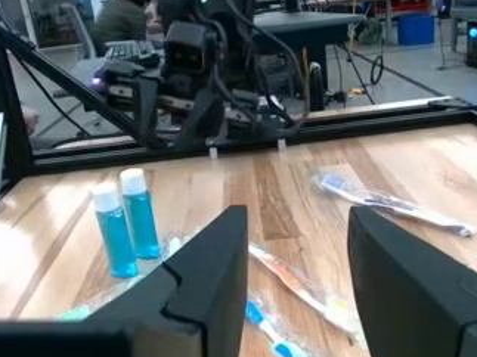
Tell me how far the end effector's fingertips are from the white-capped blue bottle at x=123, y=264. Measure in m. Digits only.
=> 0.38
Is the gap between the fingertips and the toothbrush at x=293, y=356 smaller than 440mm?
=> Yes
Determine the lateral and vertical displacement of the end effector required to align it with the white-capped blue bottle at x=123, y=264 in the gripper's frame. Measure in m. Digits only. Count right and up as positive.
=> (-0.13, -0.21)
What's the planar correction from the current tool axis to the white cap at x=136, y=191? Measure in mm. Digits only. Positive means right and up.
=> (-114, -132)
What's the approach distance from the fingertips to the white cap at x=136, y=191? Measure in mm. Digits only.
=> 285
